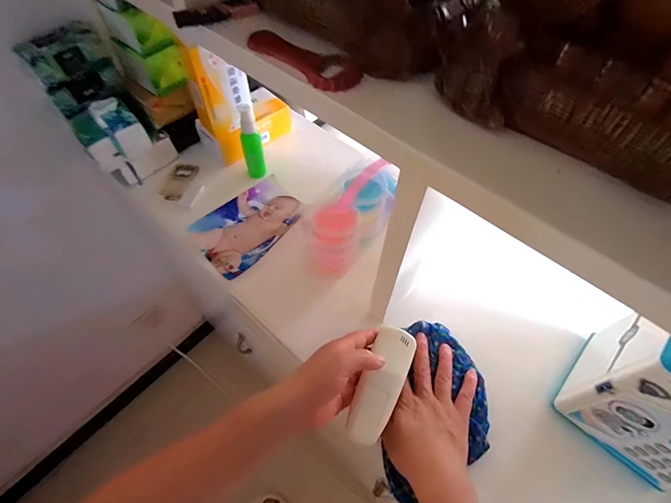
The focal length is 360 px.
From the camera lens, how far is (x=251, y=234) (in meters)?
0.584

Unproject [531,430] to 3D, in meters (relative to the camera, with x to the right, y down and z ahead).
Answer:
(0.223, 0.204, 0.416)

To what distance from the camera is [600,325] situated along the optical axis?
48.3 cm

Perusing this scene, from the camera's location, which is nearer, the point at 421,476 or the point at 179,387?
the point at 421,476

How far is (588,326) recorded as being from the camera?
19.21 inches

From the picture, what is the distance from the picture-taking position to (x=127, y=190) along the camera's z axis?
23.98 inches

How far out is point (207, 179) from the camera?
0.636 metres

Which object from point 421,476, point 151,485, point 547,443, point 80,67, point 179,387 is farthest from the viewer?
point 179,387

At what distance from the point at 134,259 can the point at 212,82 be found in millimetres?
609

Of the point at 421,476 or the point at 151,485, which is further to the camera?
the point at 421,476

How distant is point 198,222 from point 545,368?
52.3cm

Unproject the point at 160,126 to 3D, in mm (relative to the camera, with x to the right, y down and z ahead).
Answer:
(-307, -218, 632)

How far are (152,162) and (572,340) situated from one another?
692 mm

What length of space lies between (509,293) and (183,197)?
531 mm

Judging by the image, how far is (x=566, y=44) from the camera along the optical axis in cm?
23.0

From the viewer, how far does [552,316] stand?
499mm

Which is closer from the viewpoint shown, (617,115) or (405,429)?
(617,115)

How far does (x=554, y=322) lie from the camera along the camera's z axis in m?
0.494

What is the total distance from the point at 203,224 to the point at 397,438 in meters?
0.401

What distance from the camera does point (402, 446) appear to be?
1.265ft

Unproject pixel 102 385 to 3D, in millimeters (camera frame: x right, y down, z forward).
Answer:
(-712, 408, 1088)

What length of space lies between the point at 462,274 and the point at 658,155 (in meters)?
0.333

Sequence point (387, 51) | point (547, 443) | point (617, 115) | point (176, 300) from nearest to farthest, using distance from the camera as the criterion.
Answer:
point (617, 115) → point (387, 51) → point (547, 443) → point (176, 300)
